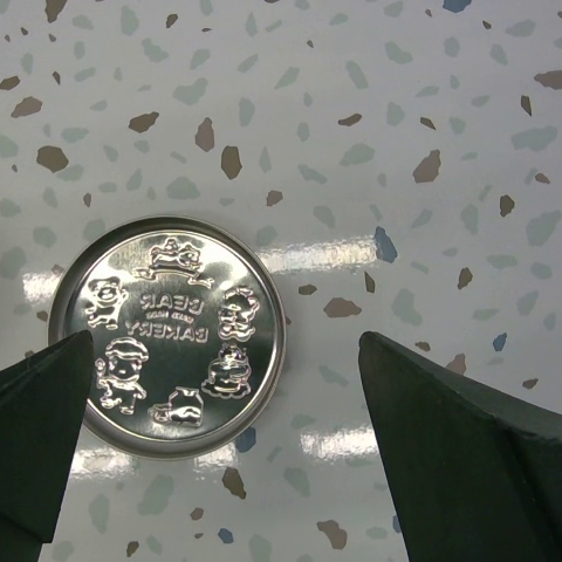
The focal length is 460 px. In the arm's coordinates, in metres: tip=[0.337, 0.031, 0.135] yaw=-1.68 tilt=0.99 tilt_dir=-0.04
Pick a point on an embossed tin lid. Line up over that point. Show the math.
Embossed tin lid: pixel (179, 307)
Going straight down, the gripper lands at: (246, 342)
Offset right in the image: about -0.040 m
Offset up in the image: about 0.021 m
Image right, in the arm's axes = (cos(yaw), sin(yaw)) = (cos(-1.68), sin(-1.68)) = (-0.109, -0.994)
Image up, in the arm's axes = (-sin(yaw), cos(yaw)) = (0.994, -0.109)
Move = offset right * image right + offset up * image up = -0.040 * (-0.109, -0.994) + 0.021 * (0.994, -0.109) = (0.025, 0.037) m
Target = tip + move = (0.337, 0.031) + (0.025, 0.037) = (0.362, 0.068) m
Length of the move = sqrt(0.025^2 + 0.037^2) = 0.045 m
Lined up before moving (within 0.02 m)? 0.045 >= 0.02, so no
